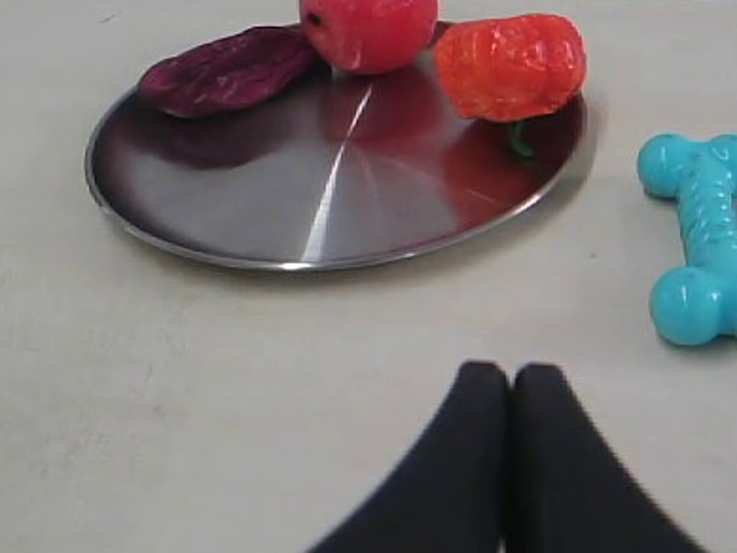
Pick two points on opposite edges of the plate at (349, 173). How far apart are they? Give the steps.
True size ≈ 24.6 cm
Edge pixels: (94, 195), (587, 138)
Size in pixels = √((587 - 94)² + (195 - 138)²) = 496 px
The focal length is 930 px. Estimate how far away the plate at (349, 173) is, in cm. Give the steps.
Depth = focal length · true size / size in pixels = 930 · 24.6 / 496 = 46.1 cm
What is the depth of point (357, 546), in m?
0.07
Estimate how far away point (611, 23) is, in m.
0.63
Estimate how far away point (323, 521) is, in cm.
31.6
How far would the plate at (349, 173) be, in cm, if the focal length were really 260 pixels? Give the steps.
Depth = focal length · true size / size in pixels = 260 · 24.6 / 496 = 12.9 cm
